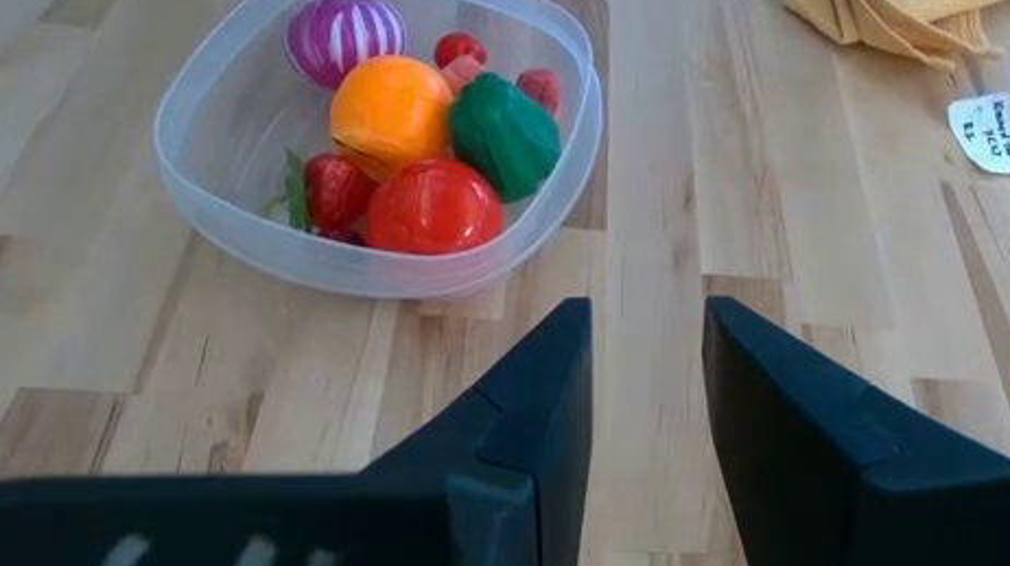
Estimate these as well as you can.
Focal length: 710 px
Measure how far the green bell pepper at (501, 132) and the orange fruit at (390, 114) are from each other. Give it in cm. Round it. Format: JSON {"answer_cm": 5}
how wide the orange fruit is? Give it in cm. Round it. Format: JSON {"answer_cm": 5}
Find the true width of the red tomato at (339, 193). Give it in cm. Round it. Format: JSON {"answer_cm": 3}
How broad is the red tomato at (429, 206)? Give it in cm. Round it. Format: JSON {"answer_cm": 5}
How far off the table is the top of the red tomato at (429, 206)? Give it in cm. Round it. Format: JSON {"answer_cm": 4}
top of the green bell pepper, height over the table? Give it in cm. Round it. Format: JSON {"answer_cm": 5}
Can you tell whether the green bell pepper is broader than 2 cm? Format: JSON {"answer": true}
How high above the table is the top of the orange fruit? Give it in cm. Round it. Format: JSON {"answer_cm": 5}
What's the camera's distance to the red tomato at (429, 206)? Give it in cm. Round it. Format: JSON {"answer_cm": 28}
